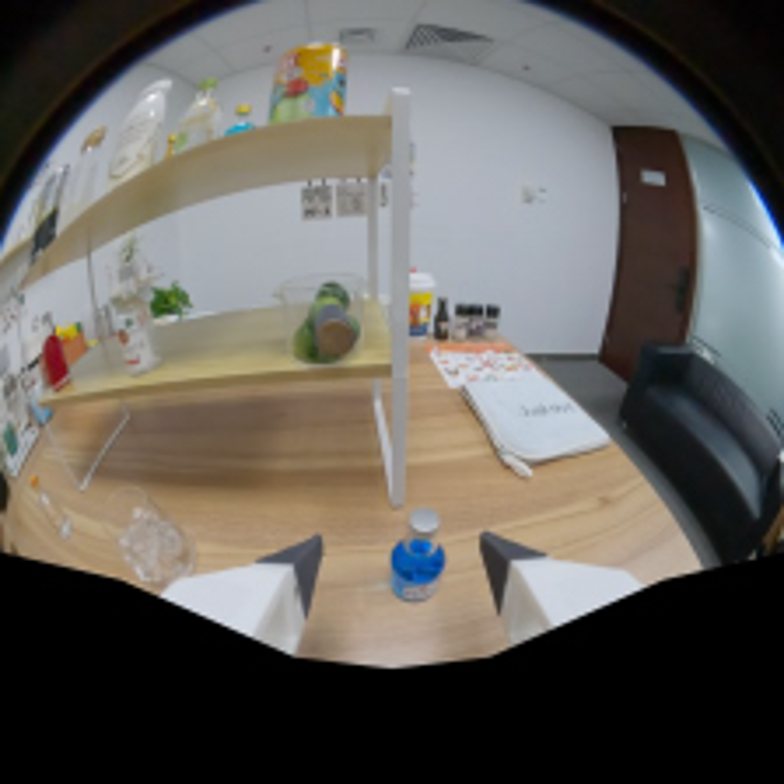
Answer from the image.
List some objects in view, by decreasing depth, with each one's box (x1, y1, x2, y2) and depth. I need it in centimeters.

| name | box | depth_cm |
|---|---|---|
| green potted plant | [150, 280, 192, 322] | 113.2 |
| clear glass bottle | [483, 304, 500, 340] | 68.3 |
| clear glass bottle | [452, 304, 469, 343] | 67.9 |
| green avocado | [294, 322, 318, 364] | 20.2 |
| green avocado | [315, 280, 350, 308] | 19.0 |
| blue liquid bottle | [392, 508, 444, 602] | 18.4 |
| clear glass bowl | [273, 273, 368, 368] | 16.2 |

